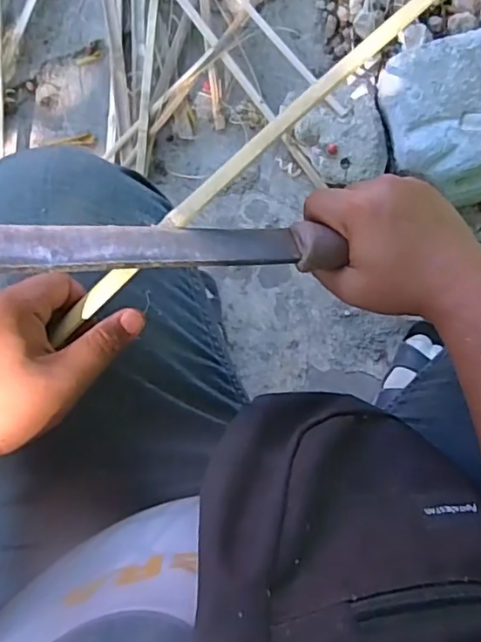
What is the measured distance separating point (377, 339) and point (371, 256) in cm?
44.4

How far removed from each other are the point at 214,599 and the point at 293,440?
0.096 meters

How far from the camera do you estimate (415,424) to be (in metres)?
0.411

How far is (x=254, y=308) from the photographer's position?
808mm

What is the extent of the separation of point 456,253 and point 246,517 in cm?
19.7

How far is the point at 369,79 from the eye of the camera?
0.816 metres

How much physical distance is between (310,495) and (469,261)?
0.169 m

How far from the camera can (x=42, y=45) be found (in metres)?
0.895

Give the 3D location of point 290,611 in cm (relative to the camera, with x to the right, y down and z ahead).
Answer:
(2.2, 11.8, 23.8)

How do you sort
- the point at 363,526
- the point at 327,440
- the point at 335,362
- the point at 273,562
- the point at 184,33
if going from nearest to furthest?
the point at 273,562
the point at 363,526
the point at 327,440
the point at 335,362
the point at 184,33

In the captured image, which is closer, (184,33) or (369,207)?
(369,207)

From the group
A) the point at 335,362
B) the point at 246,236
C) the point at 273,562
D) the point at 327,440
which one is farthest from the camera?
the point at 335,362

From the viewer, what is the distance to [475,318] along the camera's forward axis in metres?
0.324

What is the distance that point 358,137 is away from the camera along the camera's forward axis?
0.783 metres

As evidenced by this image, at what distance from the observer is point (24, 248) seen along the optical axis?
12.89 inches

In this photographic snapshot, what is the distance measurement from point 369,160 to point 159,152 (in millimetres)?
313

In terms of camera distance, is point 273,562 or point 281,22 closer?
point 273,562

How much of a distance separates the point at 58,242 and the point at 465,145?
1.937ft

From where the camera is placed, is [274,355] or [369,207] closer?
[369,207]

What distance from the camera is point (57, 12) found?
902 mm

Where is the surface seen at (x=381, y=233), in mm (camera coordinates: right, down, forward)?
(89, -55, 348)

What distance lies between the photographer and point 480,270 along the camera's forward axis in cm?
33.3

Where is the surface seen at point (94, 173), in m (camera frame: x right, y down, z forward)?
(-0.104, -0.108, 0.429)
